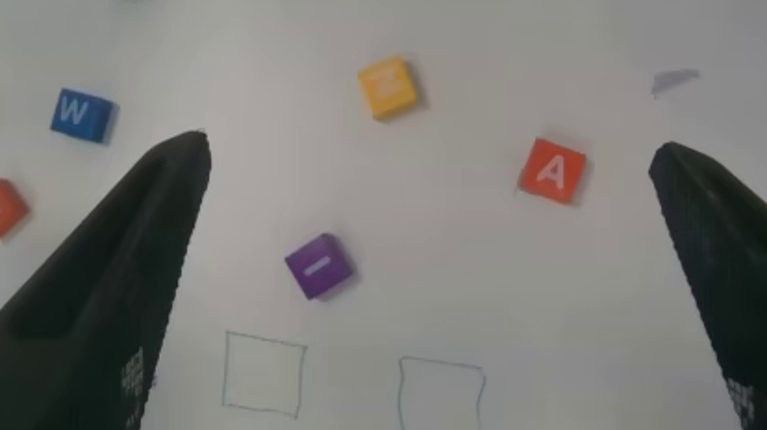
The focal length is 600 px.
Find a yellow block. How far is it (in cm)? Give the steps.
Location: (384, 80)
Edge pixels: (379, 64), (398, 112)
Apparent size = √((398 - 379)² + (112 - 64)²) = 52 px
Actual size ≈ 3.2 cm
Depth = focal length · actual size / apparent size = 600 · 3.2 / 52 = 36.9 cm
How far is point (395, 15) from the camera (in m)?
0.38
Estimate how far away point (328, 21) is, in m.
0.39
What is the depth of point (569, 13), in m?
0.36
